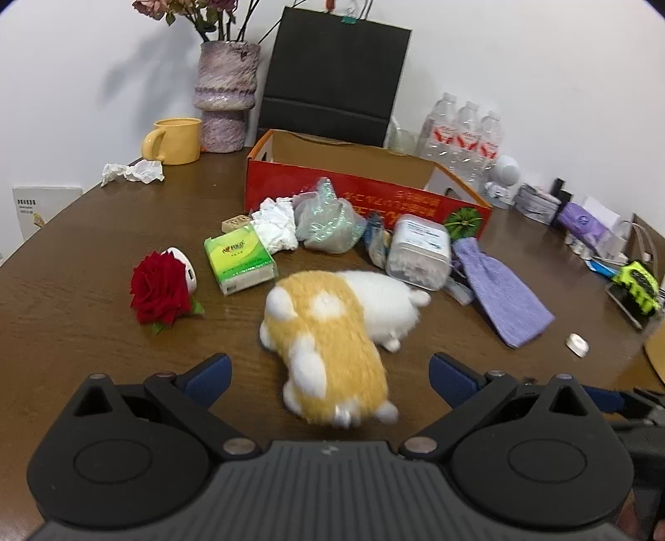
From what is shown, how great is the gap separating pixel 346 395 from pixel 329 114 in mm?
553

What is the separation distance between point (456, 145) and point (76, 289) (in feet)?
2.450

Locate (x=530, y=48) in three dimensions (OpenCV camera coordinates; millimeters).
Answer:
(514, -593, 506)

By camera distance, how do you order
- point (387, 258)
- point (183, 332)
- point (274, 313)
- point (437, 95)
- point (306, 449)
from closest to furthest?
1. point (306, 449)
2. point (274, 313)
3. point (183, 332)
4. point (387, 258)
5. point (437, 95)

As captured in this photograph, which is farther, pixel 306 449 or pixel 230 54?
pixel 230 54

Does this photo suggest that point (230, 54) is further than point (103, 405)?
Yes

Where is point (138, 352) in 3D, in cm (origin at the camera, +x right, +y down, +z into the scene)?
(-13.7, 5.2, 18.6)

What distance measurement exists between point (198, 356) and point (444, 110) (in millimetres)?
696

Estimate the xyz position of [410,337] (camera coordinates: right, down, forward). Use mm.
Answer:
(68, 50, 254)

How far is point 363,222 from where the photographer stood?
1.057 feet

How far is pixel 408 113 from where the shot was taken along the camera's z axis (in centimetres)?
64.6

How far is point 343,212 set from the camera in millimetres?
307

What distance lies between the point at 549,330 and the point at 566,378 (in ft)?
0.955

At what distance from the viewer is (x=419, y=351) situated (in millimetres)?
242

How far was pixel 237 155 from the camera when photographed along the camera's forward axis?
0.594 metres

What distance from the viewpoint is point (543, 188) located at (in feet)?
2.434

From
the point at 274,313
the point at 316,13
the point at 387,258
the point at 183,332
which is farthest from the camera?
the point at 316,13

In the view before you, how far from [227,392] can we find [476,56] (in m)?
0.821

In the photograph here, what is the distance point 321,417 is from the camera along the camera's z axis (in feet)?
0.496

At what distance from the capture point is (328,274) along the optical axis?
205 mm

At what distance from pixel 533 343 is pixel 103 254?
1.517 ft

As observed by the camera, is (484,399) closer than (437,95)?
Yes

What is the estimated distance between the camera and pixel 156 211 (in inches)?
13.67
